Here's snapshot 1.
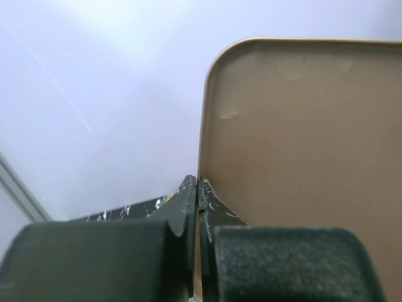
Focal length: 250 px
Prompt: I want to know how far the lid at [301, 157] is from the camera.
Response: Around 13.2cm.

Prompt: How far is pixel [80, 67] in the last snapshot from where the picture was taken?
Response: Around 49.3cm.

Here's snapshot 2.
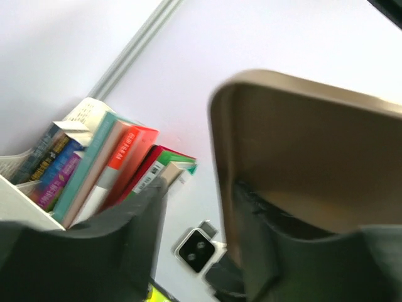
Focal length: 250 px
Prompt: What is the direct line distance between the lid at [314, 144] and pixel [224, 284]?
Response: Around 18.9cm.

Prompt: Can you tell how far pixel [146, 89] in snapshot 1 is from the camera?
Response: Around 52.6cm.

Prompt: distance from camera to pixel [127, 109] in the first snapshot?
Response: Around 54.4cm.

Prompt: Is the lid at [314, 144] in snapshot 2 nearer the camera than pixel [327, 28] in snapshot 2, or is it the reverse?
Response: The lid at [314, 144] in snapshot 2.

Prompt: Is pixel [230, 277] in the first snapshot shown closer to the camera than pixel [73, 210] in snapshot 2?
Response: Yes.

